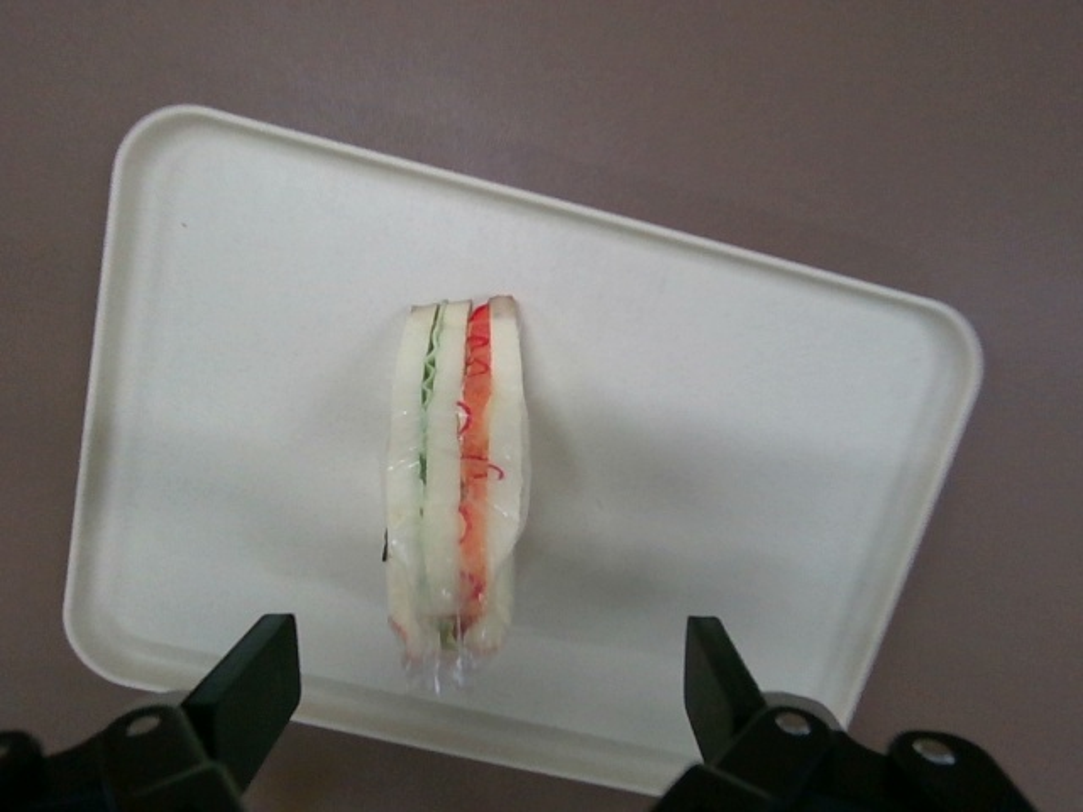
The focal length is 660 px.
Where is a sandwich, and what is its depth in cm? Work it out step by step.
Pixel: (457, 479)
Endpoints: (384, 489), (528, 489)
Apparent size = 528 − 384 = 144 px
Physical size ≈ 5.2 cm
Distance from the camera = focal length × physical size ÷ apparent size = 660 × 5.2 ÷ 144 = 23.8 cm
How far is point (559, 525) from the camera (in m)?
0.31
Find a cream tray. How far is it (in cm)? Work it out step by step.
Pixel: (711, 440)
Endpoints: (90, 377), (900, 589)
Apparent size = √((900 − 90)² + (589 − 377)²) = 837 px
Physical size ≈ 38.9 cm
Distance from the camera = focal length × physical size ÷ apparent size = 660 × 38.9 ÷ 837 = 30.7 cm
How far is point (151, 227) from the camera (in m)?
0.28
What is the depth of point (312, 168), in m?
0.28
